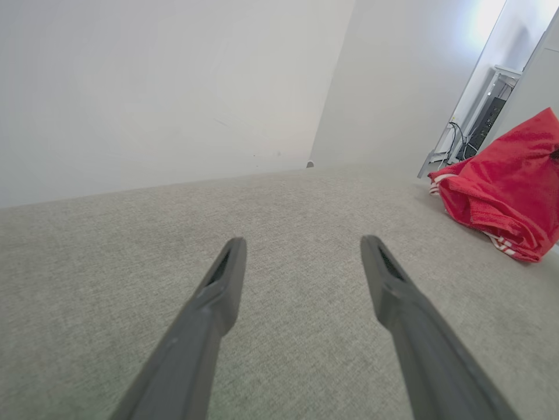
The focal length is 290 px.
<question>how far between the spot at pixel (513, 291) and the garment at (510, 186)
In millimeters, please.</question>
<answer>Approx. 180 millimeters.</answer>
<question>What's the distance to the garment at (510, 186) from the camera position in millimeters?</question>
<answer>Approx. 364 millimeters.</answer>
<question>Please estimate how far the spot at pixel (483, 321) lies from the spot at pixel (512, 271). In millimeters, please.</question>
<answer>Approx. 118 millimeters.</answer>
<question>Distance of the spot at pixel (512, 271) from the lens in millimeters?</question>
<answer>Approx. 286 millimeters.</answer>
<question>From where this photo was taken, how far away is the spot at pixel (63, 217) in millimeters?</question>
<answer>Approx. 232 millimeters.</answer>
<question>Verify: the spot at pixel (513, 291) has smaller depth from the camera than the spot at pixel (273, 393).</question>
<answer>No.</answer>
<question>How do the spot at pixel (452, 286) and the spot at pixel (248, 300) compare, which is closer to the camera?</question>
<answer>The spot at pixel (248, 300).</answer>
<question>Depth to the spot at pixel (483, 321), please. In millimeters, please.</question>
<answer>Approx. 213 millimeters.</answer>
